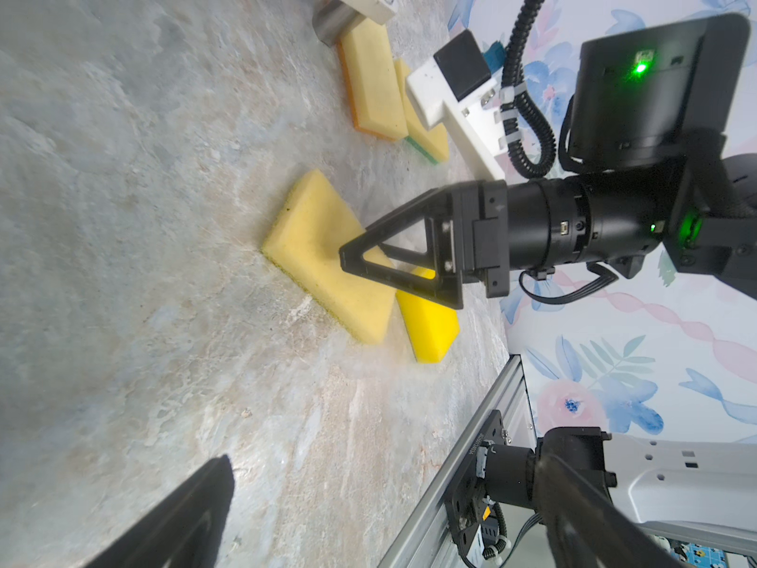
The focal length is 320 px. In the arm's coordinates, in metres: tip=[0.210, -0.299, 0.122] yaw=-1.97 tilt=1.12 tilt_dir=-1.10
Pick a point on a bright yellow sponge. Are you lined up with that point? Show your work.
Bright yellow sponge: pixel (430, 320)
Going straight down, the gripper lands at: (199, 444)
Error right in the image ≈ 0.196 m
Error up in the image ≈ 0.087 m
Image right, in the arm's axes = (cos(yaw), sin(yaw)) = (cos(-1.97), sin(-1.97)) = (-0.389, -0.921)
Image up, in the arm's axes = (-sin(yaw), cos(yaw)) = (0.921, -0.389)
Move = error right * image right + error up * image up = 0.196 * (-0.389, -0.921) + 0.087 * (0.921, -0.389) = (0.004, -0.214) m
Goal = tip + move = (0.210, -0.299) + (0.004, -0.214) = (0.214, -0.513) m
Distance to move = sqrt(0.004^2 + (-0.214)^2) = 0.214 m
Lined up (within 0.02 m)? 0.214 >= 0.02, so no
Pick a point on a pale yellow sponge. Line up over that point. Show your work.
Pale yellow sponge: pixel (364, 48)
Going straight down, the gripper lands at: (199, 444)
Error right in the image ≈ 0.085 m
Error up in the image ≈ 0.310 m
Image right, in the arm's axes = (cos(yaw), sin(yaw)) = (cos(-1.97), sin(-1.97)) = (-0.389, -0.921)
Image up, in the arm's axes = (-sin(yaw), cos(yaw)) = (0.921, -0.389)
Move = error right * image right + error up * image up = 0.085 * (-0.389, -0.921) + 0.310 * (0.921, -0.389) = (0.252, -0.199) m
Goal = tip + move = (0.210, -0.299) + (0.252, -0.199) = (0.462, -0.498) m
Distance to move = sqrt(0.252^2 + (-0.199)^2) = 0.321 m
Lined up before moving (within 0.02 m)? 0.321 >= 0.02, so no
